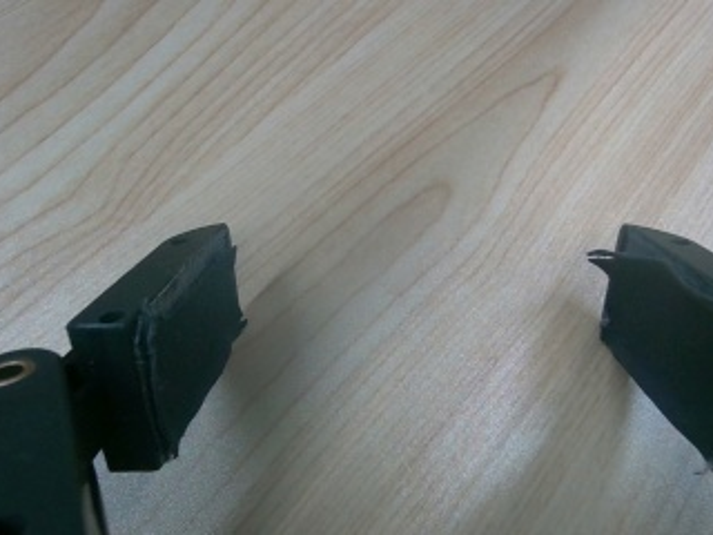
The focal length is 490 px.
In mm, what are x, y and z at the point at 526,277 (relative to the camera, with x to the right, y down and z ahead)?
(40, 2, 110)

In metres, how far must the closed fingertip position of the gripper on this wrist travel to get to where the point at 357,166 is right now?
0.035

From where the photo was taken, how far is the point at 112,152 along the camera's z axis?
0.422 feet

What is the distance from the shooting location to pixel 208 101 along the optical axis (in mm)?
134

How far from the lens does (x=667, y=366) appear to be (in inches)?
3.04

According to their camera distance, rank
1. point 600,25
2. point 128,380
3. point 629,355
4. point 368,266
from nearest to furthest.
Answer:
point 128,380 → point 629,355 → point 368,266 → point 600,25

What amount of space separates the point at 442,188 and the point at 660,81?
7.3cm

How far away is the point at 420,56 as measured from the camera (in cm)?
13.7

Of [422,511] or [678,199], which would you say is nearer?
[422,511]

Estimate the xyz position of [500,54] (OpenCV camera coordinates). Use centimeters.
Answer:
(4.1, -6.1, 13.6)

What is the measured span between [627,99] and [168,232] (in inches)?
4.96

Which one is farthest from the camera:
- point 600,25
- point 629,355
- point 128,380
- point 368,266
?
point 600,25

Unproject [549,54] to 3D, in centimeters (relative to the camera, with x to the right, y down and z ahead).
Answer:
(5.6, -6.1, 13.5)

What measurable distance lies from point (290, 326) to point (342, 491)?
0.117 feet

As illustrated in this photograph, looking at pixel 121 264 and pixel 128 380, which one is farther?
pixel 121 264

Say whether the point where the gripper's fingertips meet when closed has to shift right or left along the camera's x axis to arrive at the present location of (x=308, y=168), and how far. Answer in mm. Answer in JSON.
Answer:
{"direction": "left", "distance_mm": 29}

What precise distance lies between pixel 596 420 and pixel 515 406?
17 mm

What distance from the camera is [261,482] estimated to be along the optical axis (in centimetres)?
9.7

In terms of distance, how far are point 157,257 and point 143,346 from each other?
0.068 ft

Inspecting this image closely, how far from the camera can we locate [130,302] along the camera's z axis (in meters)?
0.070

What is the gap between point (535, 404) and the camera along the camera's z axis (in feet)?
0.328

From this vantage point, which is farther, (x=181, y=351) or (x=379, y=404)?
(x=379, y=404)

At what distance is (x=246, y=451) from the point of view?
0.327ft

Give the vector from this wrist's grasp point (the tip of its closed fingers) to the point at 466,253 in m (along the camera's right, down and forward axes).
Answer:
(0.009, -0.005, 0.003)

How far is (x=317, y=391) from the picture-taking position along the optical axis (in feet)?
0.339

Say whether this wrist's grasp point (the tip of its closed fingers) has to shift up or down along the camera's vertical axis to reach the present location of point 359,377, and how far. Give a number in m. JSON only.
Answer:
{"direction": "down", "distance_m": 0.022}

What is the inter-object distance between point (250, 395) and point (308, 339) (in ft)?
0.055
